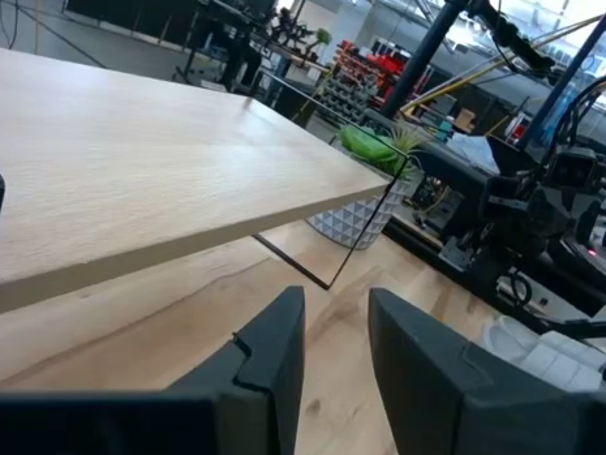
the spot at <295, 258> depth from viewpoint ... 50.9 centimetres
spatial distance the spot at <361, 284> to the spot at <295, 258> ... 9.1 centimetres
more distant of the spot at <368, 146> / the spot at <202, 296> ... the spot at <368, 146>
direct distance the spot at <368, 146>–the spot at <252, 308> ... 31.7 centimetres
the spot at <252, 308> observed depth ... 38.7 centimetres
